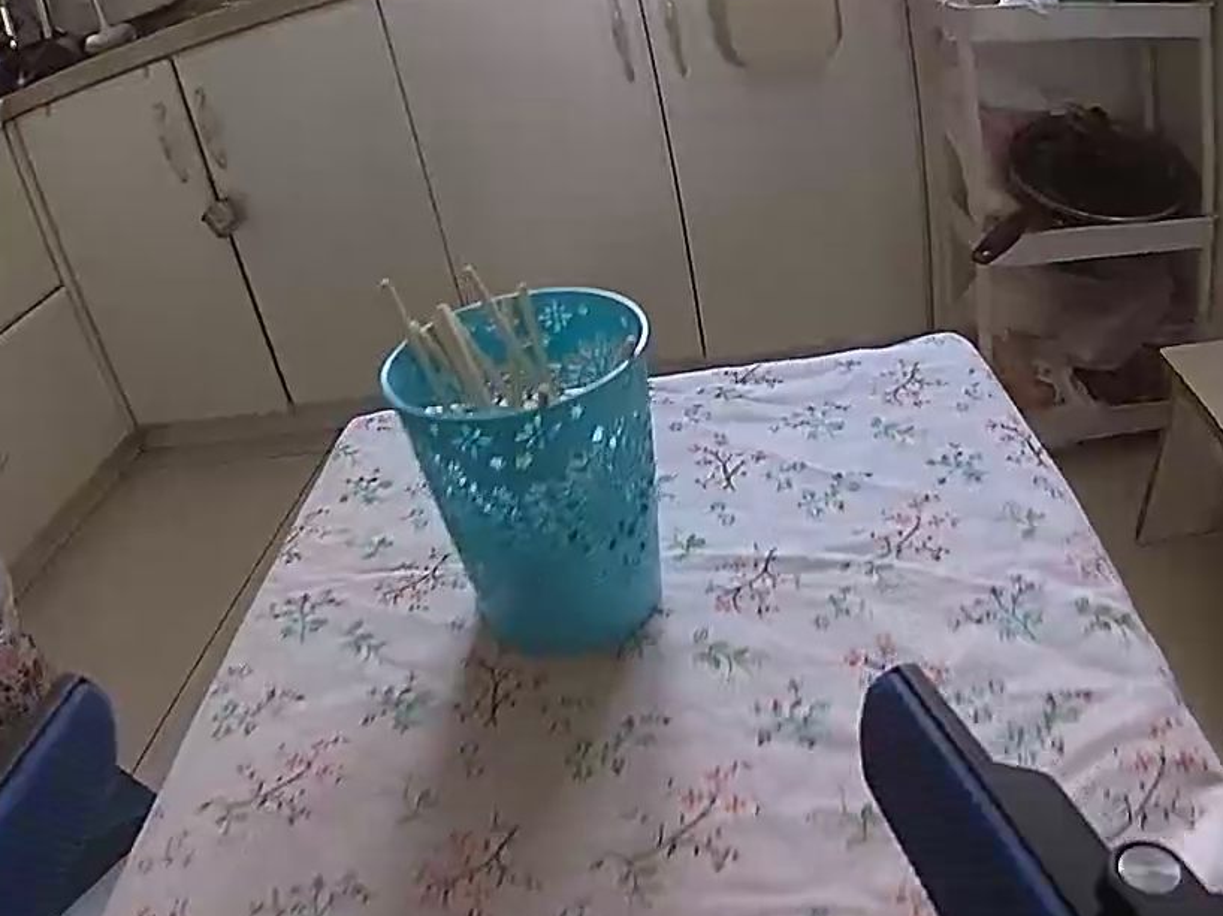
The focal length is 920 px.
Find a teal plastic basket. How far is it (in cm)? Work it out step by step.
Pixel: (544, 495)
Edges: (443, 521), (652, 438)
Span in the image = sqrt((652 - 443)**2 + (521 - 438)**2) = 225 px
Physical span ~ 10.7 cm
Distance = focal length * physical span / span in the image = 920 * 10.7 / 225 = 43.8 cm
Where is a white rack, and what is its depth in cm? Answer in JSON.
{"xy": [968, 192], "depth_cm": 107.5}
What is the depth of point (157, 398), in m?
1.71
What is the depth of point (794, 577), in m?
0.48
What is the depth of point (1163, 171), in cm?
93.6
